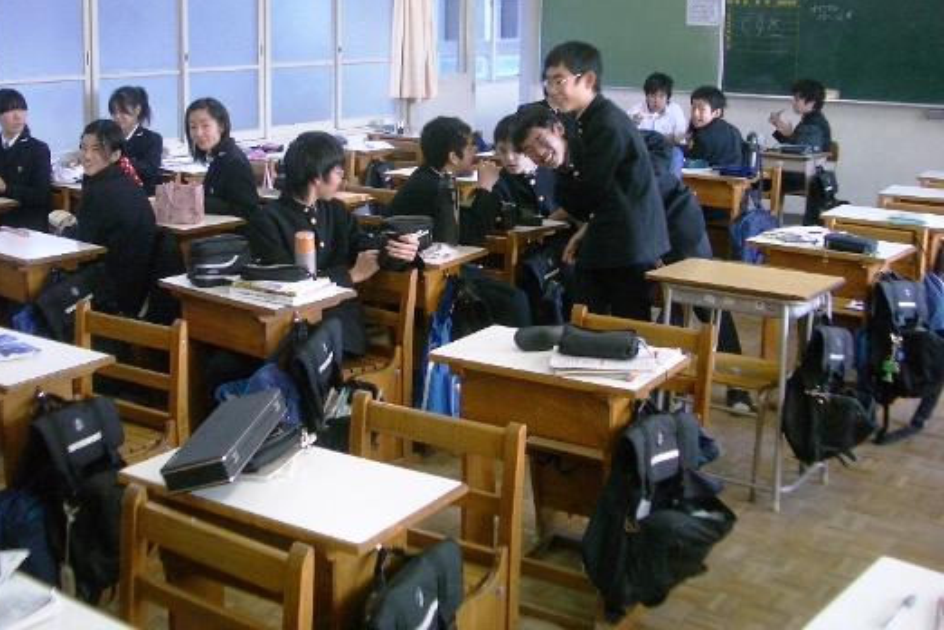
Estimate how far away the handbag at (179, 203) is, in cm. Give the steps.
Endpoints: (153, 204), (203, 204)
Actual size ≈ 22.7 cm
Size in the image = 203 − 153 = 50 px
Focal length ≈ 1170 px
Distance = focal length × actual size ÷ size in the image = 1170 × 22.7 ÷ 50 = 531.2 cm
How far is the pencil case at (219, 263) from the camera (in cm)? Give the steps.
Endpoints: (187, 258), (251, 258)
Actual size ≈ 22.8 cm
Size in the image = 251 − 187 = 64 px
Distance = focal length × actual size ÷ size in the image = 1170 × 22.8 ÷ 64 = 416.8 cm
